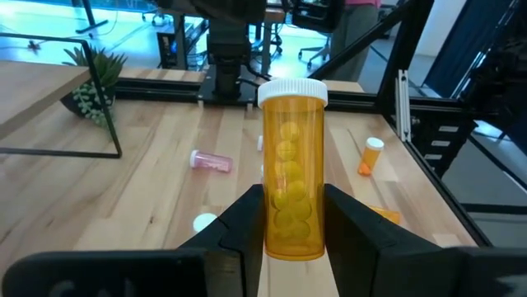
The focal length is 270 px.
### After turning the picture upside down, would the pink bottle at (207, 161) end up nearer the top edge than the orange medicine bottle at (291, 97)?
yes

### Is the pink bottle at (207, 161) the wrong answer to 'which is more to the right in this image, the pink bottle at (207, 161) or the orange medicine bottle at (291, 97)?'
yes

### If a radar at the camera scanned the scene, which of the pink bottle at (207, 161) or the orange medicine bottle at (291, 97) would give the longer echo delay?
the pink bottle

### Which side of the orange medicine bottle at (291, 97) would I tap, left or right as seen in the image, to move it farther from the pink bottle at (207, 161)?
left

